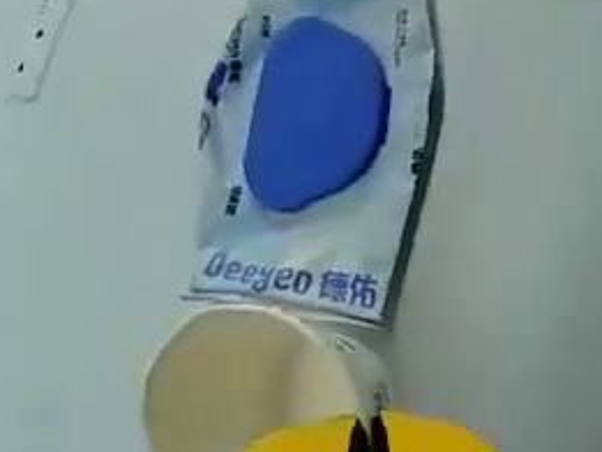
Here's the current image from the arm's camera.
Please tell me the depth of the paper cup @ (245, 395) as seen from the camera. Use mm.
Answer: 133
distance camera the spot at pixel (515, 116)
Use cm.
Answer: 22.8
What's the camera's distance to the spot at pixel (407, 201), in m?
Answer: 0.227
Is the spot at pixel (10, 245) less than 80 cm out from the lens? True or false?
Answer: True.
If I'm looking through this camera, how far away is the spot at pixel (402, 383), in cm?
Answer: 23.0
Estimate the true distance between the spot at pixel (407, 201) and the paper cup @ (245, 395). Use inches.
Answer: 5.1
